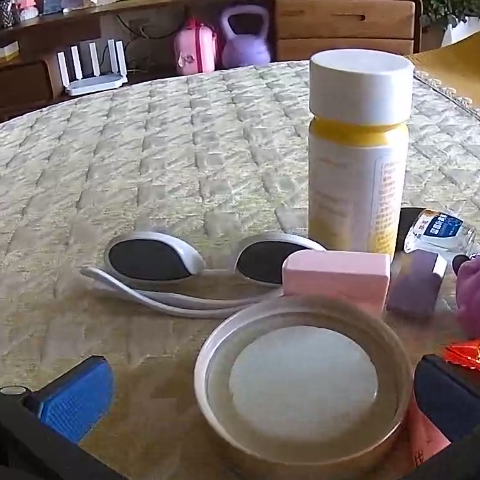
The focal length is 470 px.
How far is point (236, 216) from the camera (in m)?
0.28
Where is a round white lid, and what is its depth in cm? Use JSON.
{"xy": [365, 88], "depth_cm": 17.0}
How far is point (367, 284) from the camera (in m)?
0.17
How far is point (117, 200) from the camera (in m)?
0.31
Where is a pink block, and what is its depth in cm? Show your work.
Pixel: (355, 278)
Opposite edges: (282, 276), (388, 285)
Size in the image = sqrt((388 - 282)^2 + (285 - 276)^2) = 106 px
Actual size: about 4.0 cm
Distance from the camera = focal length * actual size / size in the image = 470 * 4.0 / 106 = 17.7 cm
